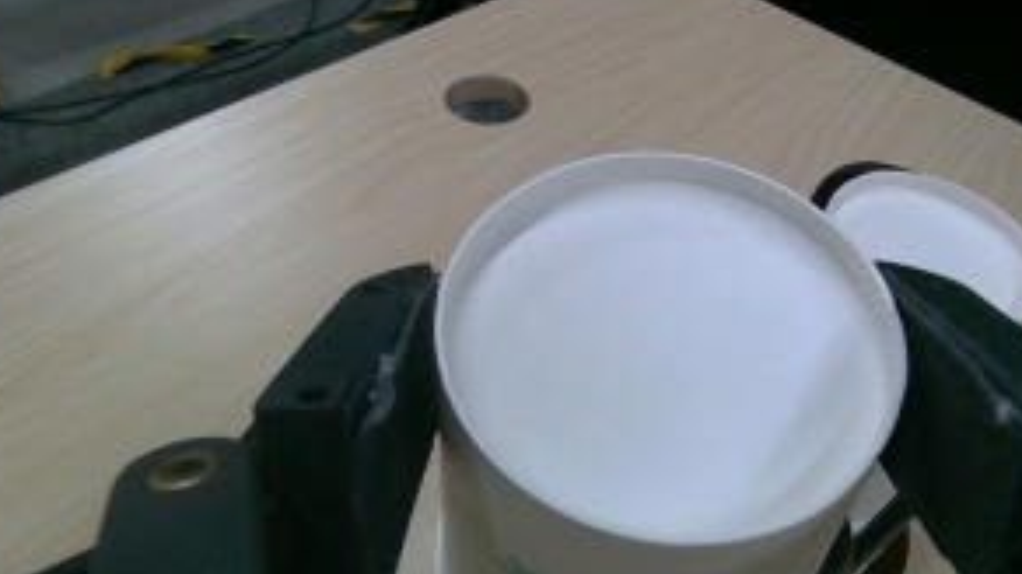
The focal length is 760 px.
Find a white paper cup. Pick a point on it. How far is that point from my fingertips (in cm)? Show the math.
Where the fingertips would meet: pixel (643, 320), depth: about 11.4 cm
White paper cup: pixel (666, 330), depth: about 8.6 cm
Ahead = object depth - fingertip depth = 8.6 - 11.4 = -2.8 cm
Right of the fingertips: about 0.0 cm
Down from the fingertips: about -0.1 cm
Total distance = sqrt(ahead^2 + right^2 + down^2) = sqrt((-2.8)^2 + 0.0^2 + (-0.1)^2) = 2.8 cm
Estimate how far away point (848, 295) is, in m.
0.089
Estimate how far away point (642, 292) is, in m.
0.089
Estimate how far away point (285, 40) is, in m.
1.646
